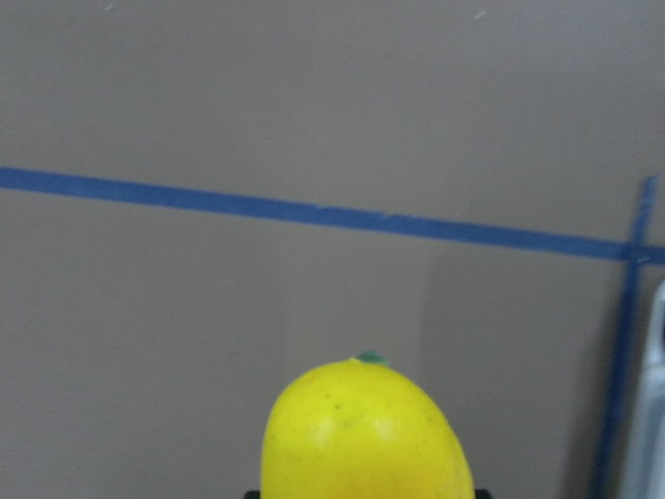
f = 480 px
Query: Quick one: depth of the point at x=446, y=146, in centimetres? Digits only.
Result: 23.4
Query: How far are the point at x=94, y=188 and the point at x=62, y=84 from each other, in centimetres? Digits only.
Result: 4.9
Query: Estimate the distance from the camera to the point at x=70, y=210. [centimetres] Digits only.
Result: 22.4
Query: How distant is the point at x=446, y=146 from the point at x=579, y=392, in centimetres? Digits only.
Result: 14.1
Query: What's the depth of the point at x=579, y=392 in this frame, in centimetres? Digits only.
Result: 24.3
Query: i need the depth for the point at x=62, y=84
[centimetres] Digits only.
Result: 22.1
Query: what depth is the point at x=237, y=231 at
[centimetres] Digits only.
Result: 22.9
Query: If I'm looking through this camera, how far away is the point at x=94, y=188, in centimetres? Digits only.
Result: 22.4
